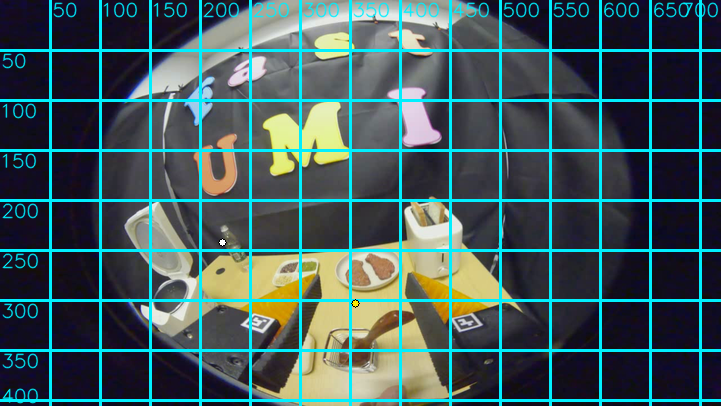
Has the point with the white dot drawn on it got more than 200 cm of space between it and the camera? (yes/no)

No

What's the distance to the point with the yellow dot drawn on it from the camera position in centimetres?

39.8 cm

